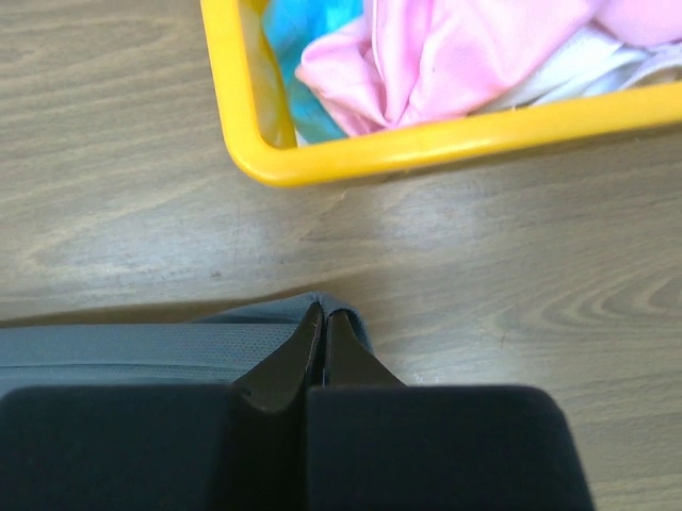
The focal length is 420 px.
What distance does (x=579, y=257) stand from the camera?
197mm

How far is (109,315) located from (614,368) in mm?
248

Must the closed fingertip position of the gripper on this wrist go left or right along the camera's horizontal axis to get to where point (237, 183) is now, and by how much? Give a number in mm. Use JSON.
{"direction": "left", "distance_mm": 45}

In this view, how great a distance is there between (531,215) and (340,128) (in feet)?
0.326

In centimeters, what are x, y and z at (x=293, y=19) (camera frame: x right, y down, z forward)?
(-1.9, -8.9, 15.6)

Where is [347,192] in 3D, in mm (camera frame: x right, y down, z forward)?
(2, -31, 197)

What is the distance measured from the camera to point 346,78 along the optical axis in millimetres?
146

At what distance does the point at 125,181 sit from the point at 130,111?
1.31 inches

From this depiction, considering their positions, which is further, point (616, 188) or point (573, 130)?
point (616, 188)

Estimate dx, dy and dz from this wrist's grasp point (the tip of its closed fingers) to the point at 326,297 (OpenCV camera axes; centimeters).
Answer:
(-0.2, -0.1, 4.4)

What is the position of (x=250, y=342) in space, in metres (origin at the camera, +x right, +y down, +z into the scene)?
(-0.043, 0.039, 0.194)

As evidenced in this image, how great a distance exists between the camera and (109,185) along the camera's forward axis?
0.654ft

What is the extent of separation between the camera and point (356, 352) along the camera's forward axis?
0.320 ft

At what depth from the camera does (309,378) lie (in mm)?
84

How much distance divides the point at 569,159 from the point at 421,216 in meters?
0.074

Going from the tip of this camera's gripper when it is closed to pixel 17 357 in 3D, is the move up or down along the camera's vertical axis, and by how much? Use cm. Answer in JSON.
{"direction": "down", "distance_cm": 2.9}

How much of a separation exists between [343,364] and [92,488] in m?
0.063

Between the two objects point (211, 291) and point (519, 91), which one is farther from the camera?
point (211, 291)

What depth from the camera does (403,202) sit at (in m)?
0.197

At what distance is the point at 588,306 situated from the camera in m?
0.198

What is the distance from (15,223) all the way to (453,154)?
20.8 cm

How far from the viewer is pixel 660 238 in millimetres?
195

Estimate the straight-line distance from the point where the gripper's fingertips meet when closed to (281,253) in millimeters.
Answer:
60

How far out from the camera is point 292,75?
17.0cm

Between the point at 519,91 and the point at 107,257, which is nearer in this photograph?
the point at 519,91
